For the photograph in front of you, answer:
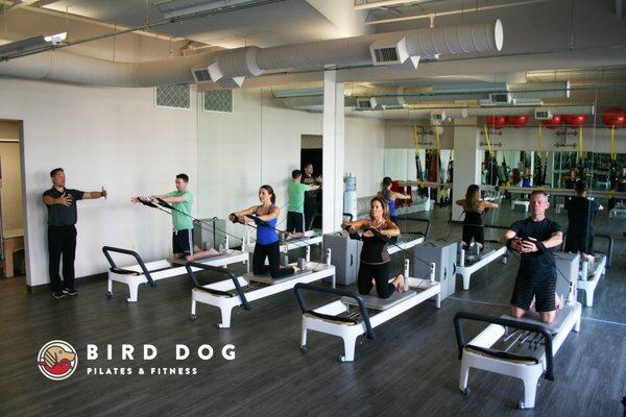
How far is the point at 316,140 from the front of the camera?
8102mm

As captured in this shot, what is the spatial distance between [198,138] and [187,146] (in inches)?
8.6

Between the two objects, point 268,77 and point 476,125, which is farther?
point 268,77

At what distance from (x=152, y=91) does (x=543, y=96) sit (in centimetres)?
483

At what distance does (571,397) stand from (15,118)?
5883 millimetres

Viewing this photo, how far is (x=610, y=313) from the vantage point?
522cm

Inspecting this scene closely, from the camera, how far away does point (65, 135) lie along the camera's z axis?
6473 mm

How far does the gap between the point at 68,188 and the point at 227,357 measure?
3488mm

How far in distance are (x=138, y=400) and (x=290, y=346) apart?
1342 millimetres

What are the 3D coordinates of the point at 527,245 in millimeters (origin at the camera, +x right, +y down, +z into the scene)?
(1480, 256, 3842)

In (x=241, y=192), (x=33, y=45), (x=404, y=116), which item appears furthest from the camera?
(x=241, y=192)

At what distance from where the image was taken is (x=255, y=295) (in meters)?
5.20

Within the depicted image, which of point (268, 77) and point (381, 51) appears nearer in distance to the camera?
point (381, 51)

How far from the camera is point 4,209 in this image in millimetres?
7543

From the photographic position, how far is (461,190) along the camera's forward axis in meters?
6.00

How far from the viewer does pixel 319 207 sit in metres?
7.99

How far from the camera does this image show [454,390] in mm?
3668

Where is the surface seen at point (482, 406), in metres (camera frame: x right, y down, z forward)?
(1.05, 1.23, 3.45)

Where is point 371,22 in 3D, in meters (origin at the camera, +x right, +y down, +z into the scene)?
(0.66, -2.09, 6.24)

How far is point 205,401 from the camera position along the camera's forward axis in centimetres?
349

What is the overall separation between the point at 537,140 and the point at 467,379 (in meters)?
2.92

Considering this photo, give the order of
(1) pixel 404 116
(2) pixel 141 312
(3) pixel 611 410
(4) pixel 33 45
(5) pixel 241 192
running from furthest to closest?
(5) pixel 241 192 → (1) pixel 404 116 → (2) pixel 141 312 → (4) pixel 33 45 → (3) pixel 611 410

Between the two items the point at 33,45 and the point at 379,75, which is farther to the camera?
the point at 379,75
